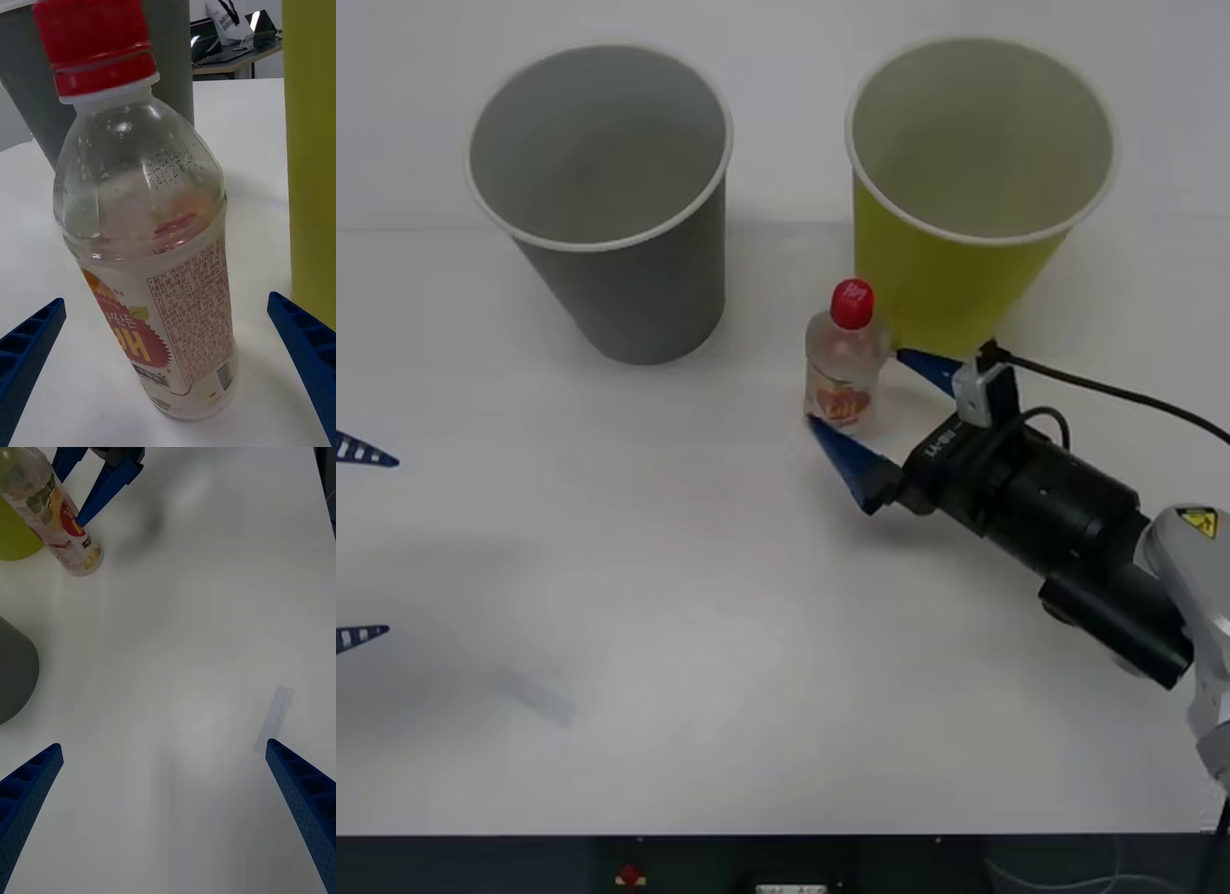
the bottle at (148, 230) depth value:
8.6 centimetres
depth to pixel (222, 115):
63.3 centimetres
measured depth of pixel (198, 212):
9.0 centimetres
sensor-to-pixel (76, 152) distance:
8.8 centimetres
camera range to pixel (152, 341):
11.8 centimetres
